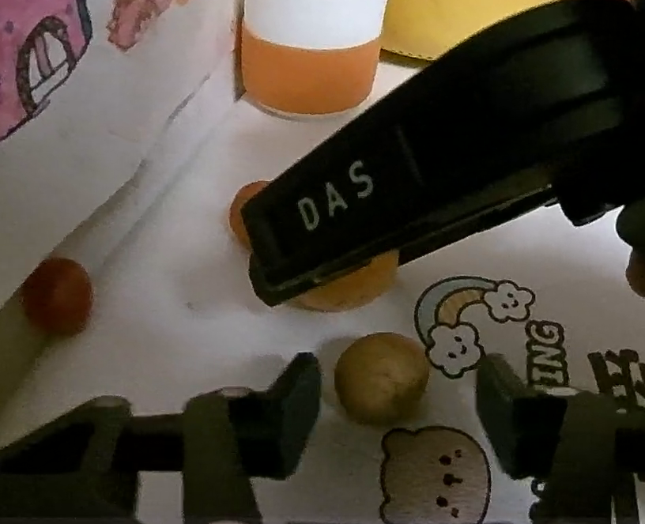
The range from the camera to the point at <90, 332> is 19.0 centimetres.
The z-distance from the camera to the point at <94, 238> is 20.9 centimetres.
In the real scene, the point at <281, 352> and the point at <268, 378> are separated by 1.1 centimetres, point to point.
